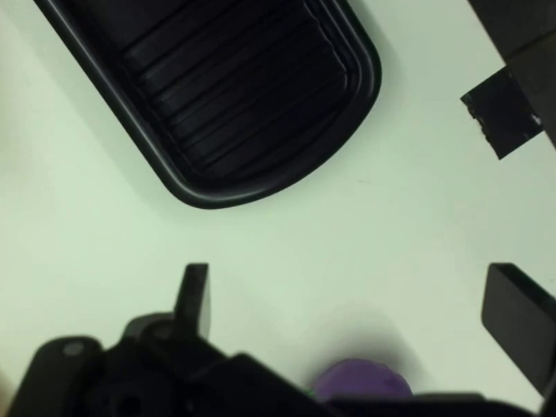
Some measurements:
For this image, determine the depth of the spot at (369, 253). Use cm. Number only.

36.4

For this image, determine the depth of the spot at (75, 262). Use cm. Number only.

36.0

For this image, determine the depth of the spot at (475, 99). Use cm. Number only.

34.6

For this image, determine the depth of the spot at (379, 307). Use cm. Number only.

37.0

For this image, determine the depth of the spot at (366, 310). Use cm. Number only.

37.1

